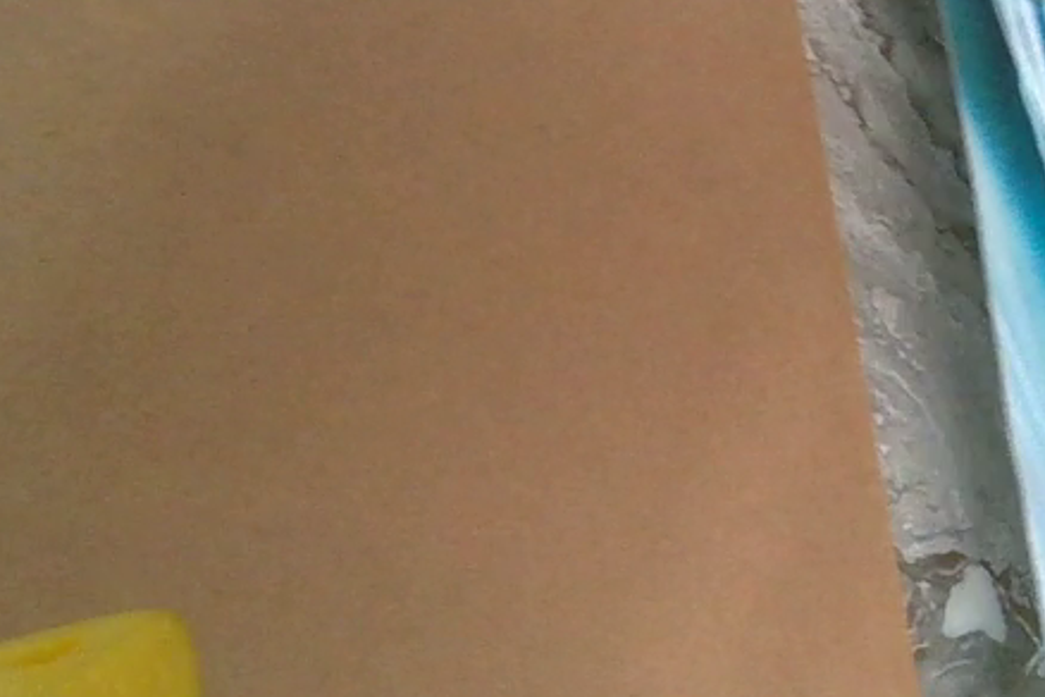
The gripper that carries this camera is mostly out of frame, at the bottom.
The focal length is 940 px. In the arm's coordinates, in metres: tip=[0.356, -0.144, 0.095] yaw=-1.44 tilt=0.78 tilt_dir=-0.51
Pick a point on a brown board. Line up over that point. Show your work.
Brown board: at (356, 294)
Going straight down, the gripper lands at: (422, 579)
Gap right in the image ≈ -0.013 m
Gap up in the image ≈ 0.048 m
Image right, in the arm's axes = (cos(yaw), sin(yaw)) = (cos(-1.44), sin(-1.44)) = (0.130, -0.991)
Image up, in the arm's axes = (-sin(yaw), cos(yaw)) = (0.991, 0.130)
Move = gap right × image right + gap up × image up = -0.013 × (0.130, -0.991) + 0.048 × (0.991, 0.130) = (0.046, 0.019) m
Goal = tip + move = (0.356, -0.144) + (0.046, 0.019) = (0.402, -0.125) m
Distance to move = √(0.046² + 0.019²) = 0.050 m
Lined up already (within 0.02 m)? 0.050 ≥ 0.02, so no
